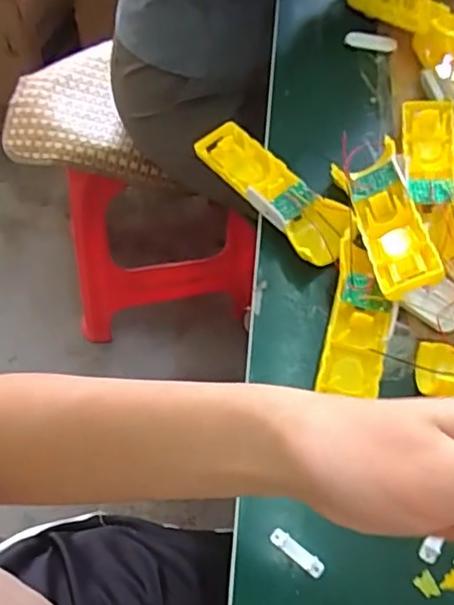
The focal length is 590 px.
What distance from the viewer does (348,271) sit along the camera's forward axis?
0.44 metres

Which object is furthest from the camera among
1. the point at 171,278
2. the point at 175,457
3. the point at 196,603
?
the point at 171,278

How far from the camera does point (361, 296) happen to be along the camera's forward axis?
42.9cm

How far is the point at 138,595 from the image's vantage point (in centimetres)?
43.2

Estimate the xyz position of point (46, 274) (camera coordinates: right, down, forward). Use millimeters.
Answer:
(-434, -59, 1423)

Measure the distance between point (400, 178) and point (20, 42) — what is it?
3.946 feet

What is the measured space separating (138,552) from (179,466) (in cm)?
26.6

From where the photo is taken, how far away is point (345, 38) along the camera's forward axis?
0.64 meters

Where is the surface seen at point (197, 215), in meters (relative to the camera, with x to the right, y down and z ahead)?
(-0.077, -0.210, 1.520)

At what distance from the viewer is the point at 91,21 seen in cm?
139.8

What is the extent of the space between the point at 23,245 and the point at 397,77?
1.04m

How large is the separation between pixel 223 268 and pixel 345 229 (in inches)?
28.76

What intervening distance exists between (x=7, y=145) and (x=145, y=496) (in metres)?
0.83

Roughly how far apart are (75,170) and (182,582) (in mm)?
698

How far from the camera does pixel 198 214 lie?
1520 millimetres

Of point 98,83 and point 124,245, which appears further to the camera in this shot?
point 124,245

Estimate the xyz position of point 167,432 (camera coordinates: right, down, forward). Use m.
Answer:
(-0.026, 0.057, 0.248)

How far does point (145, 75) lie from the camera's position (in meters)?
0.82

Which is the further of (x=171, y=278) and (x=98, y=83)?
(x=171, y=278)

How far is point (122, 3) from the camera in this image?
812mm

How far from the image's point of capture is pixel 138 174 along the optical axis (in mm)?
967

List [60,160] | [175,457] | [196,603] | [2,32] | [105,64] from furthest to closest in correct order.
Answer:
[2,32]
[105,64]
[60,160]
[196,603]
[175,457]

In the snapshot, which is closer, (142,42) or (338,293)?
(338,293)
